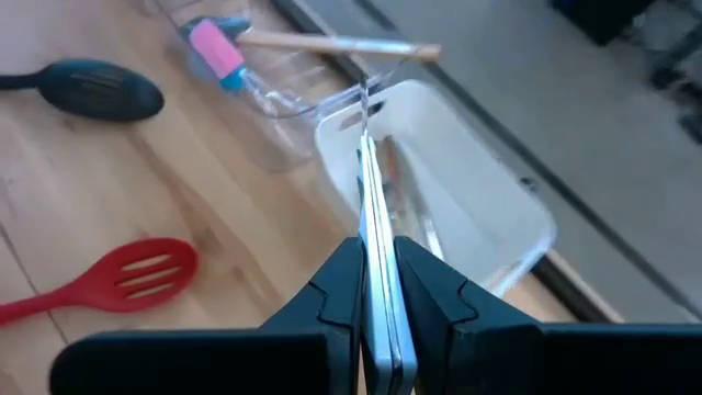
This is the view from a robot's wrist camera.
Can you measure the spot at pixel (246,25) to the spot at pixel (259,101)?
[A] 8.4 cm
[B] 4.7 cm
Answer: [A]
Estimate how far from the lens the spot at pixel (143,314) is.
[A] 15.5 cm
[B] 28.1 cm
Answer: [B]
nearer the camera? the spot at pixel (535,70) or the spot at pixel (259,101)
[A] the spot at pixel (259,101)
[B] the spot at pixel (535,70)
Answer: [A]
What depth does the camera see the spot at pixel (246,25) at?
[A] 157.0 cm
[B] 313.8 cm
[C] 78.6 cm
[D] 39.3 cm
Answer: [D]
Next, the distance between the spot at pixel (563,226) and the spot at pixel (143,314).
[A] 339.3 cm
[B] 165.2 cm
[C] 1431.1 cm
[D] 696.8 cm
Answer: [B]
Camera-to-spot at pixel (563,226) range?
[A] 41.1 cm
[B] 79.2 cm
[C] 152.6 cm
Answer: [C]
